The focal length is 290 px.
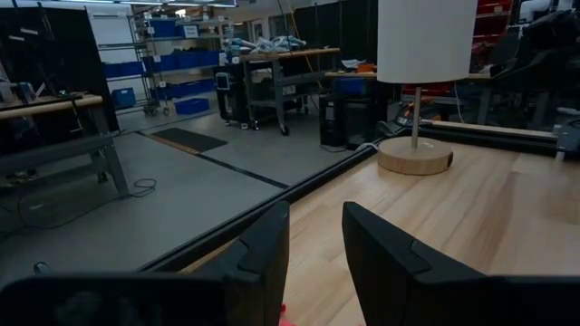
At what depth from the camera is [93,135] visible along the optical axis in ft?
7.62

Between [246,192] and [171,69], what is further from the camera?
[171,69]

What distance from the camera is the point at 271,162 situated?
293.6cm

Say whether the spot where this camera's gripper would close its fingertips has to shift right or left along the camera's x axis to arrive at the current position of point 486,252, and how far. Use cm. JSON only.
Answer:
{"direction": "right", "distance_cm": 21.8}

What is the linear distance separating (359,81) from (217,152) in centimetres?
173.1

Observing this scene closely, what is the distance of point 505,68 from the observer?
50.8 centimetres

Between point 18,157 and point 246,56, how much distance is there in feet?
8.13

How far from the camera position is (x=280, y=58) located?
12.058 feet

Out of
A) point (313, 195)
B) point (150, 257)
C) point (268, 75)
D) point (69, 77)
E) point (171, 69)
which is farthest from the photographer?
point (171, 69)

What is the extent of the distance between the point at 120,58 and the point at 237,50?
2022 millimetres

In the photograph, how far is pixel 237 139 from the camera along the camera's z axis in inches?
148.11

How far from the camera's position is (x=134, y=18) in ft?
14.37

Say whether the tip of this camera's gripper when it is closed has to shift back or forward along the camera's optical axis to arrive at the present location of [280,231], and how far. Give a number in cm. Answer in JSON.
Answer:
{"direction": "back", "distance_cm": 3.0}

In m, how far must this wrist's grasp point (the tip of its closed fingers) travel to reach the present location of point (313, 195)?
0.40

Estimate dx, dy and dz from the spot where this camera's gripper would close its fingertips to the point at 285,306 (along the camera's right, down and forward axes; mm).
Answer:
(-16, 123, 184)

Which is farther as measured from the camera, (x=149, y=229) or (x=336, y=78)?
(x=336, y=78)

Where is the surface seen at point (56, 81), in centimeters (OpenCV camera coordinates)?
(-196.8, -70.1, 243.1)

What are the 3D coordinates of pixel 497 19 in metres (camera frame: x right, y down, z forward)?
(2.427, -1.729, 3.434)

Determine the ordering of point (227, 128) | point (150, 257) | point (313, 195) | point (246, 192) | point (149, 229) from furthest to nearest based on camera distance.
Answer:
1. point (227, 128)
2. point (246, 192)
3. point (149, 229)
4. point (150, 257)
5. point (313, 195)

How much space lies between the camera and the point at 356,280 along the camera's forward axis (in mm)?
90

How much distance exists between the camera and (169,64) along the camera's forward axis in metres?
4.88

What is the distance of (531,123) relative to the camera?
8.999 feet

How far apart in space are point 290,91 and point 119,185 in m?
2.52

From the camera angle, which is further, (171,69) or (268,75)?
(171,69)

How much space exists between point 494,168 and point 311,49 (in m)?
3.66

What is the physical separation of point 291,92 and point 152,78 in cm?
245.1

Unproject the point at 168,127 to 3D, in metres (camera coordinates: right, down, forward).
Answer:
(-1.966, -0.611, 4.655)
